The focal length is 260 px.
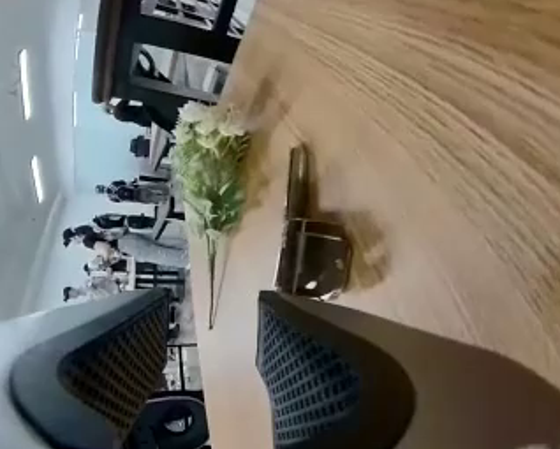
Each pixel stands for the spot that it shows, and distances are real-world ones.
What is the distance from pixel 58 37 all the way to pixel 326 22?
5626mm

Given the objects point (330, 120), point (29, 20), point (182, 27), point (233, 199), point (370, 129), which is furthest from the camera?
point (29, 20)

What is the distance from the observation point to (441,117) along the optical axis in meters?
0.131

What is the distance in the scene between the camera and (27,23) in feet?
7.974

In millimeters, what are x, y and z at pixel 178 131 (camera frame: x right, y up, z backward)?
(-135, 125, -326)

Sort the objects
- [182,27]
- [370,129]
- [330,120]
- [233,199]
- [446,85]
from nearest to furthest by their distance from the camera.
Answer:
[446,85]
[370,129]
[330,120]
[233,199]
[182,27]

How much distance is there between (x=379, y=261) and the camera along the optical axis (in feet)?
0.544

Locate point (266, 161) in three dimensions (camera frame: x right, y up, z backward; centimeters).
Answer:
(-1.3, 7.0, -29.2)

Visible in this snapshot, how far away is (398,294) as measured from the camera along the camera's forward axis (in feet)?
0.503

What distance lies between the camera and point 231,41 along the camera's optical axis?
1.501 ft

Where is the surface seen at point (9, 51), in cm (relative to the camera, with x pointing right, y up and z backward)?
(-468.1, 287.1, -248.5)

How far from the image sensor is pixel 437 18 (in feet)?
0.400

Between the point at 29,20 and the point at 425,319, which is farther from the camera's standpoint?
the point at 29,20

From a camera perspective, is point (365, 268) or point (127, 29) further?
point (127, 29)

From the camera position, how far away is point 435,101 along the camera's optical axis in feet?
0.434

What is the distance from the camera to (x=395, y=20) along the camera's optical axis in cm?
14.6

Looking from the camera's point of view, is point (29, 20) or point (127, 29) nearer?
point (127, 29)

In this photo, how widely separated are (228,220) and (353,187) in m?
0.194

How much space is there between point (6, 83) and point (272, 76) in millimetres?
5883

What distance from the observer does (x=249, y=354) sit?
29.9cm

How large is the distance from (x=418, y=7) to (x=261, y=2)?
0.298 meters

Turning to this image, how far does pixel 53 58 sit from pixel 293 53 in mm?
5718

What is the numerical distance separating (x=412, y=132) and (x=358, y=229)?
69 millimetres
